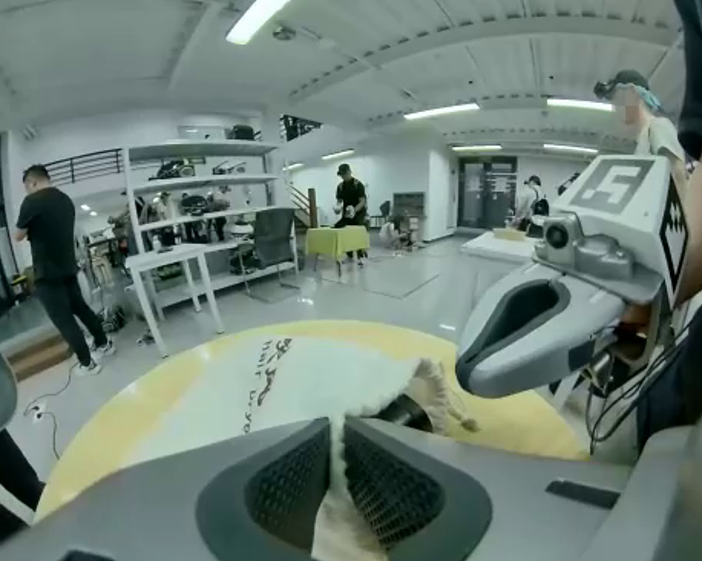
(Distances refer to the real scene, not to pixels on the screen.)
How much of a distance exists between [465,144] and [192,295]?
7.012m

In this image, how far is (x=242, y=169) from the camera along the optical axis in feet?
8.873

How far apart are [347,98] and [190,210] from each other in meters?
3.295

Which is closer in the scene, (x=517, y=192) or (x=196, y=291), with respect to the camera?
(x=196, y=291)

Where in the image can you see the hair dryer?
[408, 414]

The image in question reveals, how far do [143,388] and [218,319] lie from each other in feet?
5.766

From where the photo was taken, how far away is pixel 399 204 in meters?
6.153

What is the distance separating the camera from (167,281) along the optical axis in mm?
2619

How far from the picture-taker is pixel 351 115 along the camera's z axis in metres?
4.406

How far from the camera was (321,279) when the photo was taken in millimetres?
3313

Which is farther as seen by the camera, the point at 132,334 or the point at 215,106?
the point at 215,106

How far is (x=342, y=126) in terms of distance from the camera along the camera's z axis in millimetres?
4383

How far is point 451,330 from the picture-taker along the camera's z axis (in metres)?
1.945

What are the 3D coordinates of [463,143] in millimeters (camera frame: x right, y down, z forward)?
(3009, -3705, 5573)

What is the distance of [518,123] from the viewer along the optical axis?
4.220 meters

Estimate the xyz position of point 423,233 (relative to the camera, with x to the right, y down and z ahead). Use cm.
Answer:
(193.1, -126.1, 609.0)

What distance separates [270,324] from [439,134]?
6.328 metres

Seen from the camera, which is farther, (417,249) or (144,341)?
(417,249)
